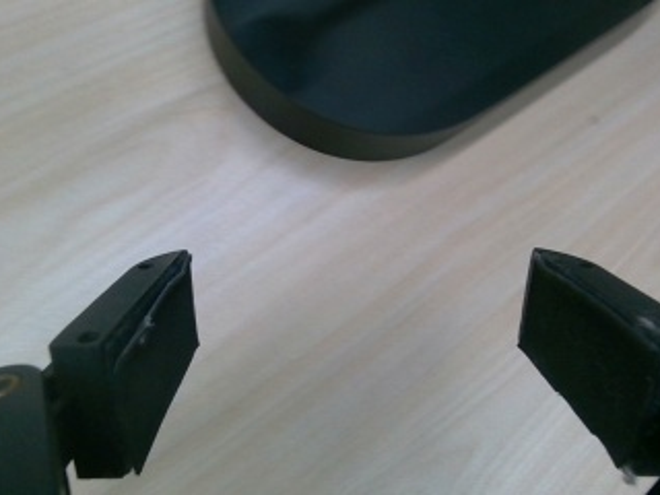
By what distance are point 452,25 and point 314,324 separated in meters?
0.170

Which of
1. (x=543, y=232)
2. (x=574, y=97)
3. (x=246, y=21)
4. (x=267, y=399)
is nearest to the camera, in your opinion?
(x=267, y=399)

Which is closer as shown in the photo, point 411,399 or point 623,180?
point 411,399

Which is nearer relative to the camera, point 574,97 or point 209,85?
point 209,85

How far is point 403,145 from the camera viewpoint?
19.4 cm

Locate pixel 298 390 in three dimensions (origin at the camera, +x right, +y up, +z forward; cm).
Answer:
(-1.3, -5.8, 18.1)

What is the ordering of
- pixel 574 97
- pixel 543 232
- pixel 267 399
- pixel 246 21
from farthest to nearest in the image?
pixel 574 97, pixel 543 232, pixel 246 21, pixel 267 399

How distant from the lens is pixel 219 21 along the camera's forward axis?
179 mm

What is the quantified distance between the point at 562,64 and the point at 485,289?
0.452 feet

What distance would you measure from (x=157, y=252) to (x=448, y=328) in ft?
0.424

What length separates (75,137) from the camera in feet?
0.583

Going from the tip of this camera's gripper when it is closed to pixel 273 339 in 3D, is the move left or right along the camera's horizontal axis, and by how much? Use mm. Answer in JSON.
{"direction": "left", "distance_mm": 29}

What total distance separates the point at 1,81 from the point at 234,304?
0.426ft

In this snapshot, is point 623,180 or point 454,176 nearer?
point 454,176

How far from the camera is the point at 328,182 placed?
201 millimetres

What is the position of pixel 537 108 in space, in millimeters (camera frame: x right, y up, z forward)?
(109, 73, 239)

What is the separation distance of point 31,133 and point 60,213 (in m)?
0.035

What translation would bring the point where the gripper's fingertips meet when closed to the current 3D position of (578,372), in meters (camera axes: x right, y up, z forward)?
(0.039, -0.015, -0.032)

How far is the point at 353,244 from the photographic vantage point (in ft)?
0.652

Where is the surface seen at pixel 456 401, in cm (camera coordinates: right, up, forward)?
(5.5, -6.7, 19.6)

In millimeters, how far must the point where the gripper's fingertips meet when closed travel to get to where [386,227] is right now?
94

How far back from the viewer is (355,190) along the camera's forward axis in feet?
0.669

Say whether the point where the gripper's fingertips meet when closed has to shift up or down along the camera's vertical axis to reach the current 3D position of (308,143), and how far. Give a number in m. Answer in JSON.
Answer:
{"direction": "up", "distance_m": 0.054}

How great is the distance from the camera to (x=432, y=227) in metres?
0.210

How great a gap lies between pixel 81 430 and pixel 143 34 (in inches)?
7.19

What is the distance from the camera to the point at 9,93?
0.175m

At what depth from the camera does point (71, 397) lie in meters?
0.062
